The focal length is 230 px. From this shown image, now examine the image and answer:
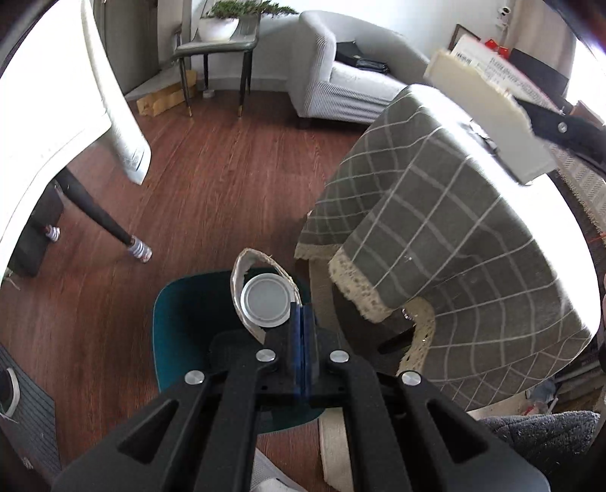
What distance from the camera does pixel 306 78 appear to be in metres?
0.81

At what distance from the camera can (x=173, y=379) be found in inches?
10.08

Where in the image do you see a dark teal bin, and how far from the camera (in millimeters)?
[182, 333], 347 millimeters

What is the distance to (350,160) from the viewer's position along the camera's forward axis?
1.118 ft

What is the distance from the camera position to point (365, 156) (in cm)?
30.9

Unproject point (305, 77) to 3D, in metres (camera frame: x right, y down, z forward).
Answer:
(0.019, -0.756, 0.808)

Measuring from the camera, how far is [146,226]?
64.3 centimetres

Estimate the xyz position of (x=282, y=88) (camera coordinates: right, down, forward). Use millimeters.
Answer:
(-128, -1132, 1331)

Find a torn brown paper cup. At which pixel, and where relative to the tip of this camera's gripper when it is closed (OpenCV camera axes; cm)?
(237, 285), offset (-3.5, -1.6, -0.7)

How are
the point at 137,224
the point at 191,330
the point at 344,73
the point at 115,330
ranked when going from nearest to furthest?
1. the point at 191,330
2. the point at 115,330
3. the point at 137,224
4. the point at 344,73

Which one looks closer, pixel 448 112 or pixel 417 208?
pixel 417 208

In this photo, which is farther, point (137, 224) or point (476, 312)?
point (137, 224)

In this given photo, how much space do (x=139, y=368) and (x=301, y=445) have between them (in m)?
0.44

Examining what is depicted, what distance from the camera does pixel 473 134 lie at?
19.6 centimetres

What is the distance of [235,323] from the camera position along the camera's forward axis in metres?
0.51

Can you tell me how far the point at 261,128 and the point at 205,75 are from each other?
27.51 inches

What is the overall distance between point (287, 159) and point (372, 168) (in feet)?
2.21

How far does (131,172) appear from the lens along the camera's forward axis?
34.0cm

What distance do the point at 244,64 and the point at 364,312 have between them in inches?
47.61
